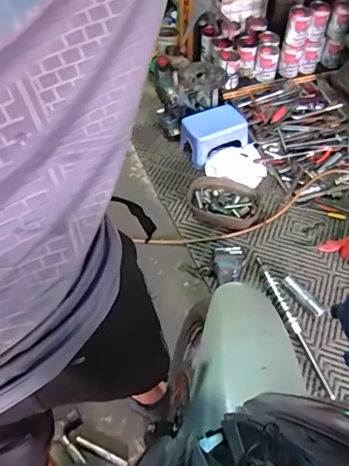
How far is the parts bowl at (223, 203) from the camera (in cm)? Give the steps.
Edge pixels: (188, 203), (257, 204)
Actual size ~ 26.1 cm
Size in the image = sqrt((257 - 188)**2 + (204 - 203)**2) = 69 px
Focal length ~ 440 px
Depth = focal length * actual size / size in the image = 440 * 26.1 / 69 = 166.4 cm
